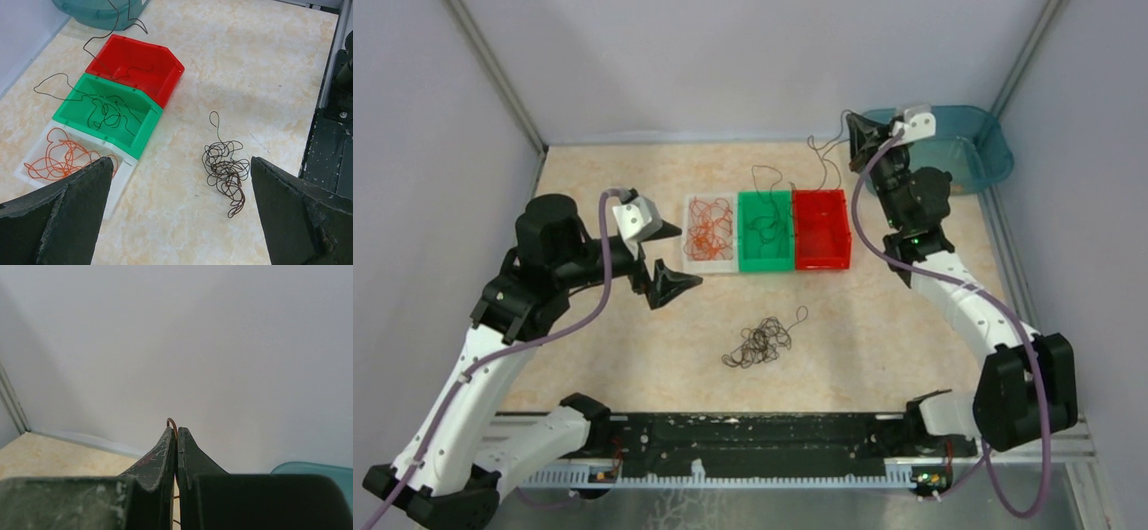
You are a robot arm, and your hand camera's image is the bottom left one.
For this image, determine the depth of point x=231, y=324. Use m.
About 0.443 metres.
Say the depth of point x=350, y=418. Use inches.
I'd say 17.3 inches.
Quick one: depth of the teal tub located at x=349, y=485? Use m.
That's 0.483 metres.
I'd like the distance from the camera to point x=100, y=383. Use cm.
The camera is 64.5 centimetres from point x=100, y=383.
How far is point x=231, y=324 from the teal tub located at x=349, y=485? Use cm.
They're about 41.5 centimetres apart.
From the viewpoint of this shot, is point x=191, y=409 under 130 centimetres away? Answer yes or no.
yes
